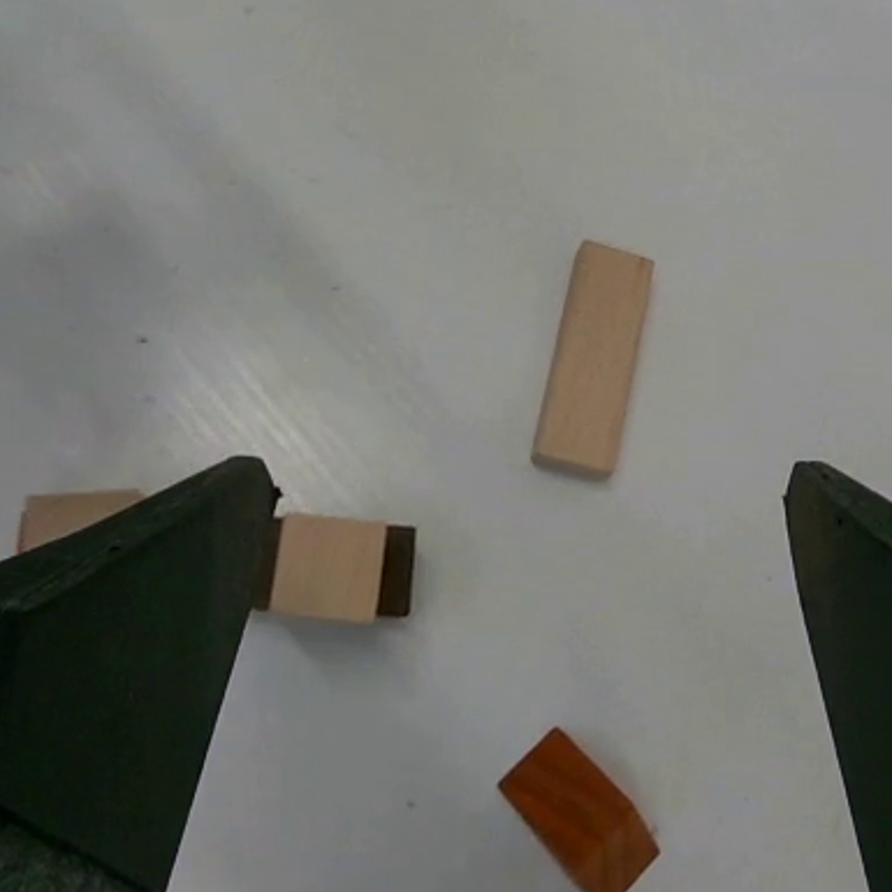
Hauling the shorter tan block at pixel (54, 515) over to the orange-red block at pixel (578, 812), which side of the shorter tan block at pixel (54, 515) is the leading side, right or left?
right
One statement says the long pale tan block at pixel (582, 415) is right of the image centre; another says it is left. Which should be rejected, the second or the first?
the second
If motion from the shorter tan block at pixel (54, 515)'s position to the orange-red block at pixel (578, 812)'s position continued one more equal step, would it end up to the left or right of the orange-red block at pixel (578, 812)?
right
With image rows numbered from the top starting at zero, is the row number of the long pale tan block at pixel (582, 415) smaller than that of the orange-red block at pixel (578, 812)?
yes
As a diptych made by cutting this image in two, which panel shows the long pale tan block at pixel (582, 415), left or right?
right
